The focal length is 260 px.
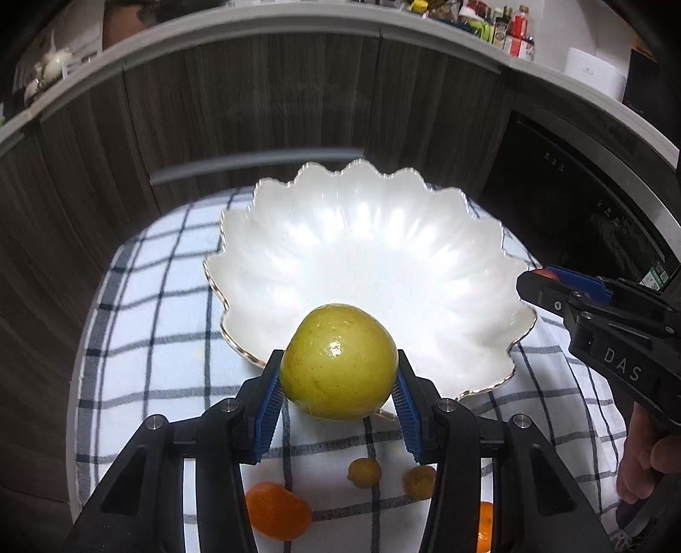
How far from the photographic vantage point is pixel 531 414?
175mm

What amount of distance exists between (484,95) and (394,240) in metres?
0.601

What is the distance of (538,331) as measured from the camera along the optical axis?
0.227 meters

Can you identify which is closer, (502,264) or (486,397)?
(486,397)

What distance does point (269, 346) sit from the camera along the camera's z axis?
0.175 meters

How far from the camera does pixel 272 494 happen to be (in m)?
0.115

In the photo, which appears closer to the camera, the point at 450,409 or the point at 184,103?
the point at 450,409

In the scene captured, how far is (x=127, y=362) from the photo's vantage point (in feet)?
0.586

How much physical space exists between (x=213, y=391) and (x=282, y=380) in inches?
4.97

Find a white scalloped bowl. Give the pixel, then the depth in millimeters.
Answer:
(383, 221), 302 millimeters

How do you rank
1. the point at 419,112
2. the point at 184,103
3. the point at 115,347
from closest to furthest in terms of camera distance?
the point at 115,347
the point at 184,103
the point at 419,112

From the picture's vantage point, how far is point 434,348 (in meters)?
0.213

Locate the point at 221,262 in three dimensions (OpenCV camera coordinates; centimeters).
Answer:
(-9.0, -2.1, 18.8)

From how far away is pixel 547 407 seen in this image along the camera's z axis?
0.176 meters

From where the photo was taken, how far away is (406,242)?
29.4 centimetres

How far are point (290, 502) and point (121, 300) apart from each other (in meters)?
0.260

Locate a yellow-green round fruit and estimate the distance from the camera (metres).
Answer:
(339,362), 0.083 metres

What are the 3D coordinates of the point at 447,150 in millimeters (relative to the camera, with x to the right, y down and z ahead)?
(313, -397, 622)

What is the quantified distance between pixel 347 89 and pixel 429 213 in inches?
16.26

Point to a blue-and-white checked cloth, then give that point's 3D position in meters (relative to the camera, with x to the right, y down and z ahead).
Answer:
(162, 349), at (-0.158, 0.054, 0.194)
